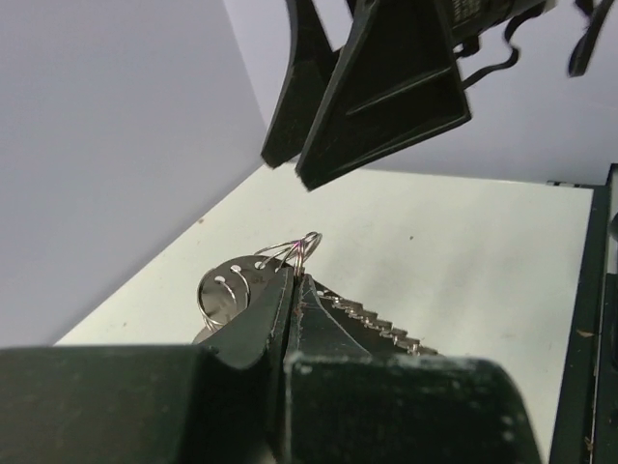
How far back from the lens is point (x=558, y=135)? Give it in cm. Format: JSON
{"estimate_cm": 64.2}
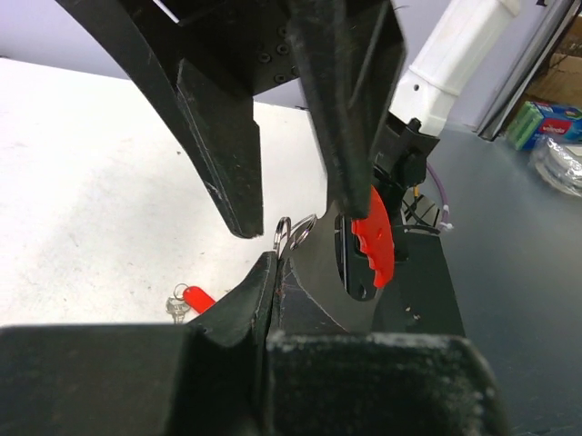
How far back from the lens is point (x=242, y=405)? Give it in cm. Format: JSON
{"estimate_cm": 6.1}
